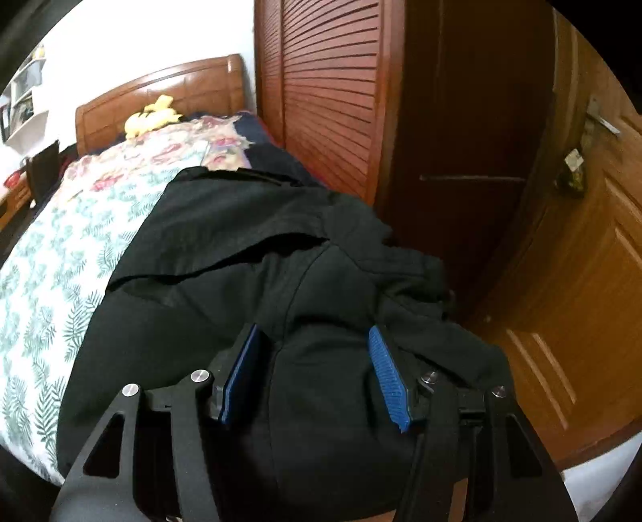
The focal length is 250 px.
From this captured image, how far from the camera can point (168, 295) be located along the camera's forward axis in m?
0.125

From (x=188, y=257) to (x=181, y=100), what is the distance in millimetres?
1878

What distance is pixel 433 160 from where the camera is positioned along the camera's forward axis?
32.5cm

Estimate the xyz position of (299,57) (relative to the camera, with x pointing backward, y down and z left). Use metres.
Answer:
(-0.525, -0.609, 0.041)

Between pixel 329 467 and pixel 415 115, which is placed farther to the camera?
pixel 415 115

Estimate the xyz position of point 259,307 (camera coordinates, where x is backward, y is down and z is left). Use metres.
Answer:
(-0.127, 0.022, 0.029)

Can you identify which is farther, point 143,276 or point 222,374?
point 143,276

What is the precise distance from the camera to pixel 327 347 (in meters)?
0.110

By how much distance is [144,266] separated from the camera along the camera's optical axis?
0.131 meters

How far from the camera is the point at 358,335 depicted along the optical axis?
0.116 m

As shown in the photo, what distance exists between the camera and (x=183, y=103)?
131.3 cm

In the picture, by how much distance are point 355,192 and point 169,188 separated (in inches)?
13.46

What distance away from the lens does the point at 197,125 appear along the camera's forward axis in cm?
123.8

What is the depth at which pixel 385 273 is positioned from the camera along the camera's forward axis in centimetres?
12.6

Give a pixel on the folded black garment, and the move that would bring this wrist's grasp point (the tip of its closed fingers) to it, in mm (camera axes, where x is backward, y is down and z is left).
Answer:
(241, 261), offset (-16, -39, 45)

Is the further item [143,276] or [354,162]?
[354,162]

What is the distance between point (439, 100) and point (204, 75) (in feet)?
5.991

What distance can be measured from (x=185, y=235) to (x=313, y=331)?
0.109 meters
